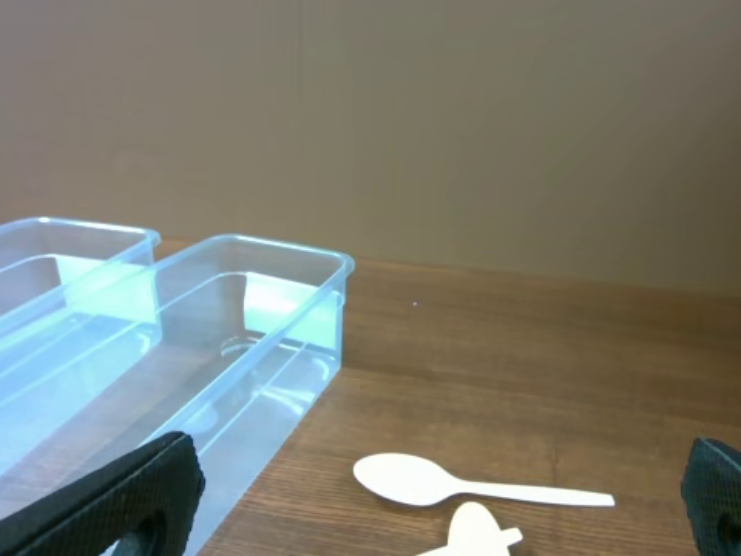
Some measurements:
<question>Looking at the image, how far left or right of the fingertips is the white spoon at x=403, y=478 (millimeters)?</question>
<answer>Looks like 25 millimeters left.</answer>
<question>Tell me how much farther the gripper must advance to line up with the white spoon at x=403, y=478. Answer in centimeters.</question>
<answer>Looks like 16 centimeters.</answer>
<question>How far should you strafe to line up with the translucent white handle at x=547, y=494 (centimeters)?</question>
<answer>Looks like 7 centimeters right.</answer>
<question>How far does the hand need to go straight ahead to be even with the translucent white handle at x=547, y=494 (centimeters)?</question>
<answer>The translucent white handle at x=547, y=494: 16 centimeters.</answer>
